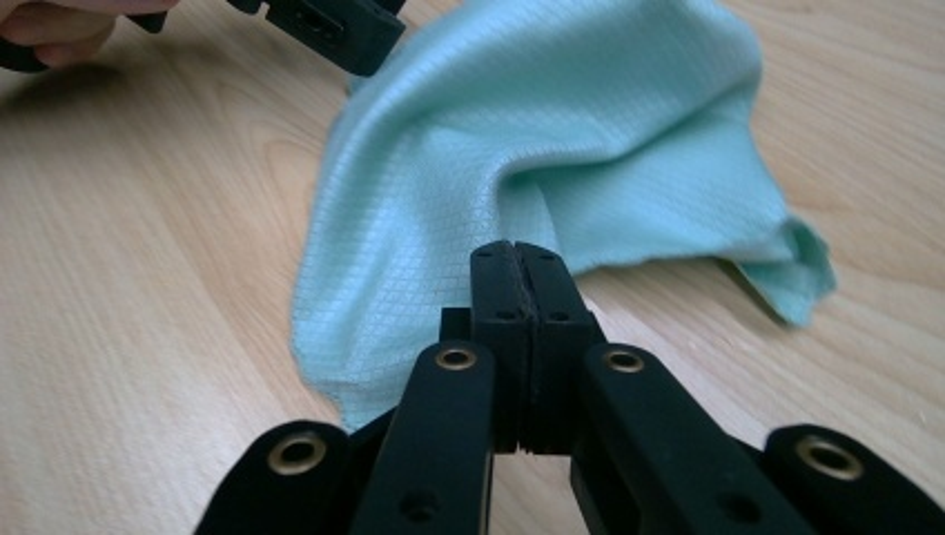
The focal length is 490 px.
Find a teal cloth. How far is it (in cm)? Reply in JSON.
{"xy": [542, 128], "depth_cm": 15.7}
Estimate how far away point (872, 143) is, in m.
0.17
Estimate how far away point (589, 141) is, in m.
0.16
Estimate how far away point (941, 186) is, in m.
0.16
